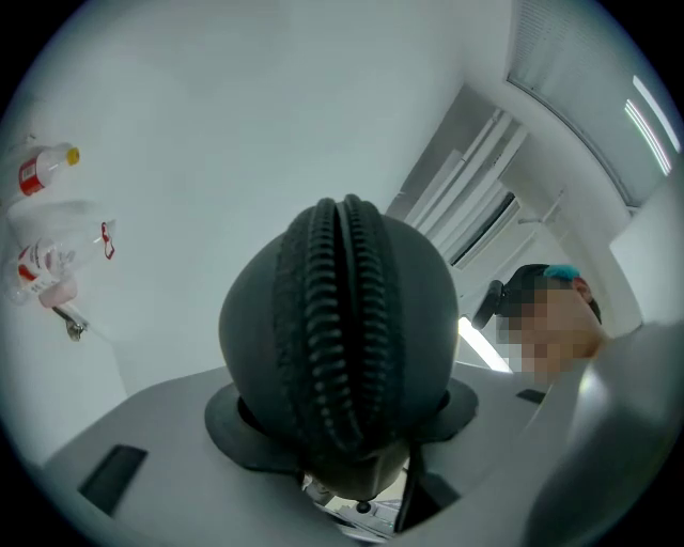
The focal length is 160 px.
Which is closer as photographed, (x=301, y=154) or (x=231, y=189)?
(x=231, y=189)

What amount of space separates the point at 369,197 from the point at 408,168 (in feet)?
1.62

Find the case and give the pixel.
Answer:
[267,319]

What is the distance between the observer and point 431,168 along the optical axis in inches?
53.47

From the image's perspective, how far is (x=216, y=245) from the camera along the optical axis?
0.46 metres

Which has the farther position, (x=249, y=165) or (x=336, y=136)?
(x=336, y=136)

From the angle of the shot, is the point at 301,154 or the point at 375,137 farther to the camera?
the point at 375,137

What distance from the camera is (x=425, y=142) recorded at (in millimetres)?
974

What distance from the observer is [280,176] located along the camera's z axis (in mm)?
470

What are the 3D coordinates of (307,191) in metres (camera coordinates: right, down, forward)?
(-0.148, -0.334, 0.609)

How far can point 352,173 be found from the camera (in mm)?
719

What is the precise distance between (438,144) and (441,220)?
31.05 inches

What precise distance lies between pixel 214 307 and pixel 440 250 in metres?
1.84

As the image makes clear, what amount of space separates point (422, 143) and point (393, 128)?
20.67 inches

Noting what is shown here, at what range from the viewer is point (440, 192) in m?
1.20

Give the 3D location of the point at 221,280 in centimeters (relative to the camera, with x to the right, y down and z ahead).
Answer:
(-51.2, 3.0, 58.6)

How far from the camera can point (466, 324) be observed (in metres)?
1.48

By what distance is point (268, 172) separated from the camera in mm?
427
